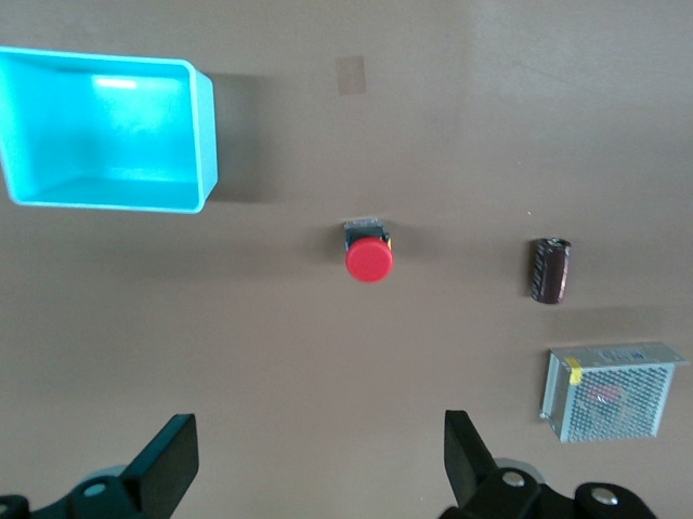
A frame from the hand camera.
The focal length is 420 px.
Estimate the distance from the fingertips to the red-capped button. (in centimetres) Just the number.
18.7

